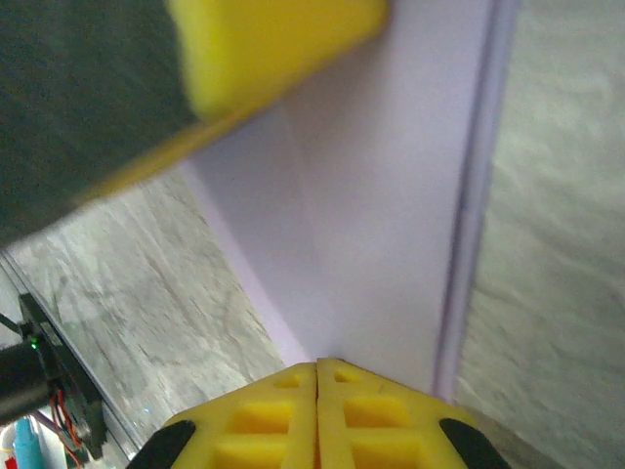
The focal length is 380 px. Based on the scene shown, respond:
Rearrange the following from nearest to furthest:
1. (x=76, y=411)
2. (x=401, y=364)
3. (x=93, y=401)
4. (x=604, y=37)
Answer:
(x=604, y=37) < (x=401, y=364) < (x=93, y=401) < (x=76, y=411)

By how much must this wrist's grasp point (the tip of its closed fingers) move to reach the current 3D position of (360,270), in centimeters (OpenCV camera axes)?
(0.9, -2.8, -1.0)

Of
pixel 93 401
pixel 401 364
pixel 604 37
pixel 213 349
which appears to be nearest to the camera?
pixel 604 37

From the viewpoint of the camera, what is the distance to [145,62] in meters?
0.043

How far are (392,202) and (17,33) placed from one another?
6.0cm

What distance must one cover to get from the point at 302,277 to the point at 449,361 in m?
0.040

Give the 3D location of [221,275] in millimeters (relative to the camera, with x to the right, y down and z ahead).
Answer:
(-30, 13, 124)

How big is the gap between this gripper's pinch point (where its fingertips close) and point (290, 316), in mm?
19

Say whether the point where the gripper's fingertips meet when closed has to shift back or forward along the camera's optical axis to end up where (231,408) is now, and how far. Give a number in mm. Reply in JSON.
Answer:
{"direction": "back", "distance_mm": 25}

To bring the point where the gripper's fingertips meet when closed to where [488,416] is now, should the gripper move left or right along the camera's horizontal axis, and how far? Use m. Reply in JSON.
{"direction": "right", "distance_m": 0.031}

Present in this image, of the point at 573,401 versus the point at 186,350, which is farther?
the point at 186,350

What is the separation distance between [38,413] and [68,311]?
195 mm

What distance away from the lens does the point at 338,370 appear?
83mm

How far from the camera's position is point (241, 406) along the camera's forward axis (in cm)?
7.0

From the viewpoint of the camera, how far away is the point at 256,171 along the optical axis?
0.100m

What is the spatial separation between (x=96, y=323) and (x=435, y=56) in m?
0.259

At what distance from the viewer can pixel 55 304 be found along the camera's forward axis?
320 millimetres

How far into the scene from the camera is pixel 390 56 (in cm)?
6.8

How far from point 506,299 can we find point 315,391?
39mm

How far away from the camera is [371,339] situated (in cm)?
8.6

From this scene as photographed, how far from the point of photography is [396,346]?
0.267 feet

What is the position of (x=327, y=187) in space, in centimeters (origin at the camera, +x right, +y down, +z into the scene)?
(0.3, -1.1, 8.5)

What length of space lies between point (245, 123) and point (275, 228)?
2.8 cm

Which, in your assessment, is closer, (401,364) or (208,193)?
(401,364)

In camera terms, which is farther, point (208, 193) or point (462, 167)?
point (208, 193)

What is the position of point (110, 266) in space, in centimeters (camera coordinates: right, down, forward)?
(-10.6, 1.6, 19.8)

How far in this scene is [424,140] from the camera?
0.067 m
